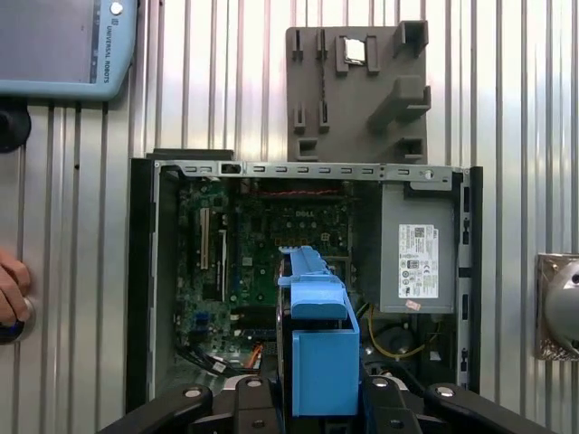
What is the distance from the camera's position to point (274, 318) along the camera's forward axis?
506 mm

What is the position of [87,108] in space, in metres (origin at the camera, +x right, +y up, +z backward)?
(-0.300, 0.169, -0.534)

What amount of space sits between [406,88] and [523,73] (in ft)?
0.961

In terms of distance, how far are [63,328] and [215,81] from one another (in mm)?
431

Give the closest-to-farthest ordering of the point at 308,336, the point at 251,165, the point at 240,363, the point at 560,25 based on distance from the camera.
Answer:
the point at 308,336 → the point at 251,165 → the point at 240,363 → the point at 560,25

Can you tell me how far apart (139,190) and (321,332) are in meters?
0.302

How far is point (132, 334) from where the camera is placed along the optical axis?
1.166 feet

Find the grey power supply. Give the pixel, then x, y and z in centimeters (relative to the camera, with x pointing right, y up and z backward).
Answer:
(417,245), at (13.8, -2.6, -37.9)

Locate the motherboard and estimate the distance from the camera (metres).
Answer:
(262,235), 0.516 metres

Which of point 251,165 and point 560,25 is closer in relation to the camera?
point 251,165

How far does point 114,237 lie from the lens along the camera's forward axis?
1.741 ft

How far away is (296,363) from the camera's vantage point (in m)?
0.108

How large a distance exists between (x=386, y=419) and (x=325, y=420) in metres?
0.026

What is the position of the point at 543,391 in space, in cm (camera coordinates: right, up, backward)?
(39.0, -25.9, -54.1)

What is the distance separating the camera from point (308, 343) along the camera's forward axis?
0.109 m

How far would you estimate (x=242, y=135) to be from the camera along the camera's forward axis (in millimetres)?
538

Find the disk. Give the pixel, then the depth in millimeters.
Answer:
(325, 361), 109 millimeters

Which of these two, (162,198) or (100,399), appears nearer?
(162,198)

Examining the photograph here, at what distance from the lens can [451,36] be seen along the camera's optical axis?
0.549 m

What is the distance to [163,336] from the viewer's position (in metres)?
0.426
